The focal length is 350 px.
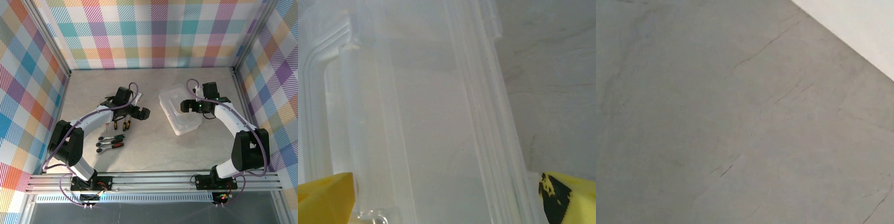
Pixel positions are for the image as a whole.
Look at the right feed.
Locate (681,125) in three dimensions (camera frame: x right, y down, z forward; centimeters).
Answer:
(-3.5, 0.8, 19.8)

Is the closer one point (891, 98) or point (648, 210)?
point (648, 210)

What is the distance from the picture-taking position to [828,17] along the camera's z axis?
0.702 feet

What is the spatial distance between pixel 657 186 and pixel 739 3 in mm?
122

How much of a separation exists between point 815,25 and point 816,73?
0.03m

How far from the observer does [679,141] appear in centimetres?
19.5

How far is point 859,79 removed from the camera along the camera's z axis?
0.730 feet

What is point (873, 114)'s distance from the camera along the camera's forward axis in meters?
0.22

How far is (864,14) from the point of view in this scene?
0.19 m

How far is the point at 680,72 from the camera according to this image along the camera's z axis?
206 mm

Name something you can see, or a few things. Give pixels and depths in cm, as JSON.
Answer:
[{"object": "bench", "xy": [725, 143], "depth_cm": 19.8}, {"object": "case", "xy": [875, 18], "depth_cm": 18.5}]

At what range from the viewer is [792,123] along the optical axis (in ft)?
0.68

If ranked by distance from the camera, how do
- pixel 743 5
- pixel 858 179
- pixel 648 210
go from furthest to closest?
pixel 743 5 → pixel 858 179 → pixel 648 210

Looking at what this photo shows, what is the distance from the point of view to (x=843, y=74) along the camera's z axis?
0.22m

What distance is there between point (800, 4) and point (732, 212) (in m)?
0.13

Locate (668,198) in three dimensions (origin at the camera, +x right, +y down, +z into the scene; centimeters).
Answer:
(-4.0, 4.6, 18.6)

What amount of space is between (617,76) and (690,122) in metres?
0.05

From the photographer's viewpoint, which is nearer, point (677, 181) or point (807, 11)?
point (677, 181)
